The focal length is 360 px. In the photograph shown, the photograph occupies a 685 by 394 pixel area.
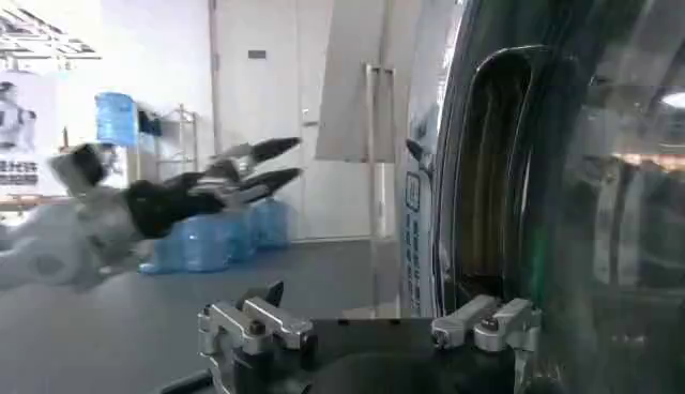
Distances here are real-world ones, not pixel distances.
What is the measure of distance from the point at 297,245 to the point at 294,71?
4.750 feet

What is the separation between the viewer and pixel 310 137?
2.965 meters

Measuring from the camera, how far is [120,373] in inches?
41.84

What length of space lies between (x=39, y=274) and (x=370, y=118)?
1113mm

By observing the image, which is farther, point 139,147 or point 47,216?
point 139,147

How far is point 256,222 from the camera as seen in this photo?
8.948 feet

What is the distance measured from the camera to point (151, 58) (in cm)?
281.1

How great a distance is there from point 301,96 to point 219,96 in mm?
663

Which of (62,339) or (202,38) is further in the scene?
(202,38)

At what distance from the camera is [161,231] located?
39.2 centimetres

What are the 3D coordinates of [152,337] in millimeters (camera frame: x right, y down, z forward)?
(-715, 491, 1293)

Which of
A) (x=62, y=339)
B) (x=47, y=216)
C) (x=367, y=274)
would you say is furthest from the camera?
(x=367, y=274)

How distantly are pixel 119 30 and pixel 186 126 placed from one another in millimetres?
912

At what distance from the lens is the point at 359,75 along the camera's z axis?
51.43 inches

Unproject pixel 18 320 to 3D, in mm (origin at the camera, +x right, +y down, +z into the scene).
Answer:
(-1368, 485, 1465)

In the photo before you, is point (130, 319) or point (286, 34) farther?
point (286, 34)

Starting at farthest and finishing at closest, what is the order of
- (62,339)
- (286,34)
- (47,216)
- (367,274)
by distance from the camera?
(286,34)
(367,274)
(62,339)
(47,216)

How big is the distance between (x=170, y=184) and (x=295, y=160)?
8.529 ft

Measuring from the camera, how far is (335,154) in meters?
1.360

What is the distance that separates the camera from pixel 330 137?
1329 millimetres

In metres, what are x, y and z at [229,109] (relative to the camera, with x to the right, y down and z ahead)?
(-0.964, -0.774, 2.905)

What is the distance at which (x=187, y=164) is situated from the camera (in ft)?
9.416

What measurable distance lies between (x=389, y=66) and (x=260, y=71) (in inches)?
73.94
